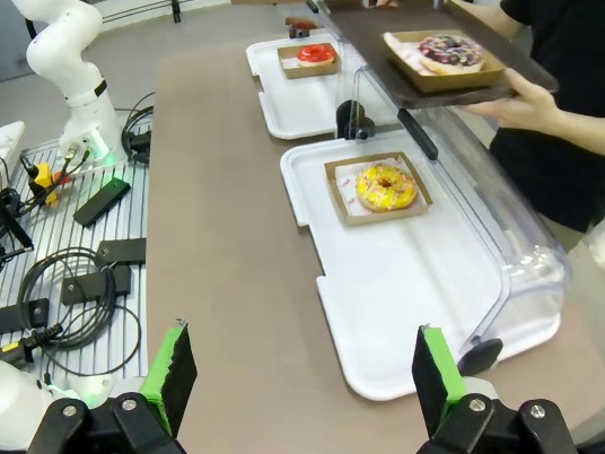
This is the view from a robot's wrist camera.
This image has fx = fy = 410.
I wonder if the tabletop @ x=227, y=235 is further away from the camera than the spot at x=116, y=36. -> Nope
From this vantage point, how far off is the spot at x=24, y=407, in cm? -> 36.4 cm
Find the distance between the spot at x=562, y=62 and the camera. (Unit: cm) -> 54.5 cm
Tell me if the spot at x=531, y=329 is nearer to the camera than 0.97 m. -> Yep
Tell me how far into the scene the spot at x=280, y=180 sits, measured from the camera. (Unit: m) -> 0.701 m
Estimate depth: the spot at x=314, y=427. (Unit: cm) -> 42.9 cm
